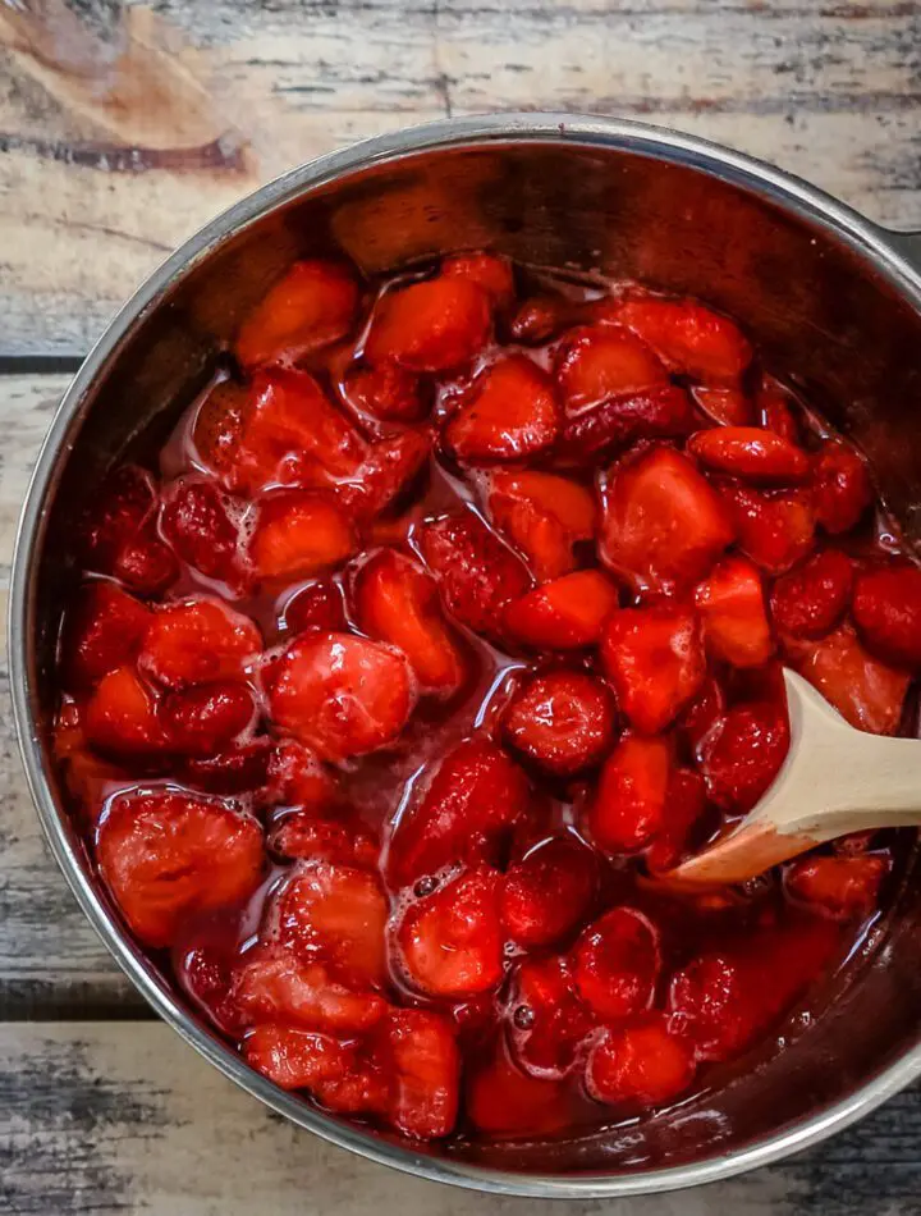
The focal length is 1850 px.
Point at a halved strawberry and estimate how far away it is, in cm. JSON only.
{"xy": [175, 859], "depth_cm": 34.4}
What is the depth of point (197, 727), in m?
0.35
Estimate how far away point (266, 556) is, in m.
0.36
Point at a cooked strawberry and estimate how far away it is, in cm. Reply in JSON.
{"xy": [746, 987], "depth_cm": 36.0}
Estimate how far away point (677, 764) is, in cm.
36.2
